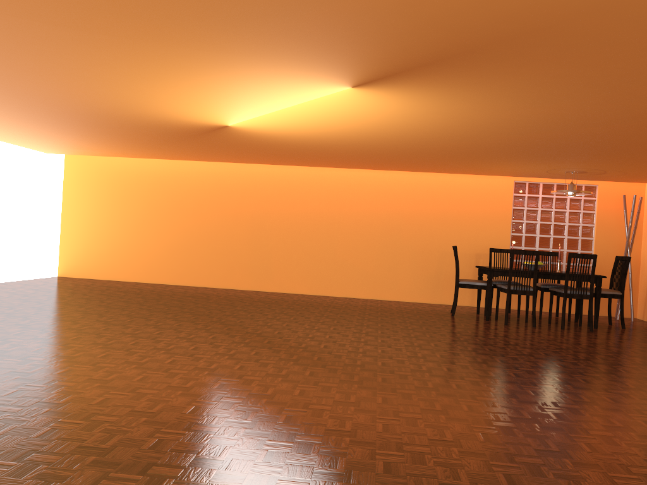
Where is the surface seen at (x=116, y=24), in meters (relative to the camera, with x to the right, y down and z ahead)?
(-0.95, -1.00, 2.57)

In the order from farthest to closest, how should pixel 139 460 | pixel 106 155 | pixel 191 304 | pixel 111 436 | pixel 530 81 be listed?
pixel 106 155, pixel 191 304, pixel 530 81, pixel 111 436, pixel 139 460

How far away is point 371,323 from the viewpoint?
539 cm

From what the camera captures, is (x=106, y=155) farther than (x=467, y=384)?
Yes

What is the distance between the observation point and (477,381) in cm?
333

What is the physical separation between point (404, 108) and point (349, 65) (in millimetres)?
970

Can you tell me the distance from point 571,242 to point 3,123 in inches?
267

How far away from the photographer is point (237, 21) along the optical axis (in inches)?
96.5

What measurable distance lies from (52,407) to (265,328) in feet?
8.08

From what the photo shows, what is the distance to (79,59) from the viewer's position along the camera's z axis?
3155mm

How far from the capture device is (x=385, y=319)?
18.9 ft

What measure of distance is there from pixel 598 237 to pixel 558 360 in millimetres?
3850

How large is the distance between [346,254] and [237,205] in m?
1.68

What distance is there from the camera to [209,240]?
7877 mm

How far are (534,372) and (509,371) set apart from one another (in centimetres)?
18

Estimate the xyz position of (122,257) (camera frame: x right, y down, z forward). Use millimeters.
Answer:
(-2864, 212, 8000)

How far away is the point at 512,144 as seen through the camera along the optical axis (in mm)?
4896

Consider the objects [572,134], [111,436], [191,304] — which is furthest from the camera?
[191,304]

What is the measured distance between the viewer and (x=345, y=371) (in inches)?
133

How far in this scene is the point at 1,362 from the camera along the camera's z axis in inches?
121

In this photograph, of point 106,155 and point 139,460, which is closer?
point 139,460

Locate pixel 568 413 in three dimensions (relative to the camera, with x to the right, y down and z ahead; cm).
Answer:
(121, 85, 277)

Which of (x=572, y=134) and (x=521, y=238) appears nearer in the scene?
(x=572, y=134)
